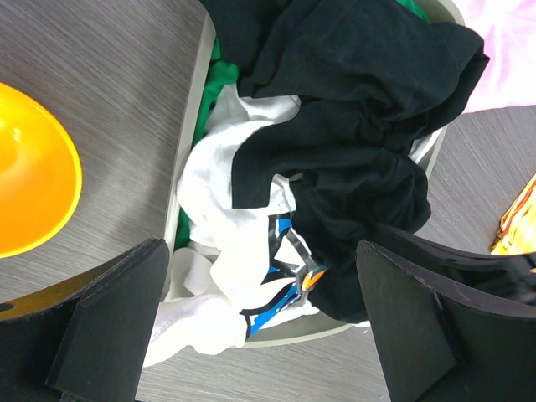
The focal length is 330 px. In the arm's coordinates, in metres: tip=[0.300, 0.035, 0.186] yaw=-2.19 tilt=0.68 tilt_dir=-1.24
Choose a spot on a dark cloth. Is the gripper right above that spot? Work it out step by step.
Dark cloth: pixel (380, 77)
Going straight down, the gripper lands at: (202, 185)
Error right in the image ≈ 0.117 m
Error up in the image ≈ 0.074 m
Image right, in the arm's axes = (cos(yaw), sin(yaw)) = (cos(-2.19), sin(-2.19)) = (-0.580, -0.814)
Image up, in the arm's axes = (-sin(yaw), cos(yaw)) = (0.814, -0.580)
Move = error right × image right + error up × image up = 0.117 × (-0.580, -0.814) + 0.074 × (0.814, -0.580) = (-0.008, -0.138) m
Target = tip + move = (0.300, 0.035) + (-0.008, -0.138) = (0.292, -0.103) m
Distance to move = √((-0.008)² + (-0.138)²) = 0.138 m
Lined up (within 0.02 m)? 0.138 ≥ 0.02, so no
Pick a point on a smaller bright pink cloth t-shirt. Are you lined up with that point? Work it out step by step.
Smaller bright pink cloth t-shirt: pixel (505, 23)
Going straight down, the gripper lands at: (202, 185)
Error right in the image ≈ 0.356 m
Error up in the image ≈ 0.136 m
Image right, in the arm's axes = (cos(yaw), sin(yaw)) = (cos(-2.19), sin(-2.19)) = (-0.580, -0.814)
Image up, in the arm's axes = (-sin(yaw), cos(yaw)) = (0.814, -0.580)
Move = error right × image right + error up × image up = 0.356 × (-0.580, -0.814) + 0.136 × (0.814, -0.580) = (-0.096, -0.369) m
Target = tip + move = (0.300, 0.035) + (-0.096, -0.369) = (0.204, -0.334) m
Distance to move = √((-0.096)² + (-0.369)²) = 0.381 m
Lined up (within 0.02 m)? 0.381 ≥ 0.02, so no
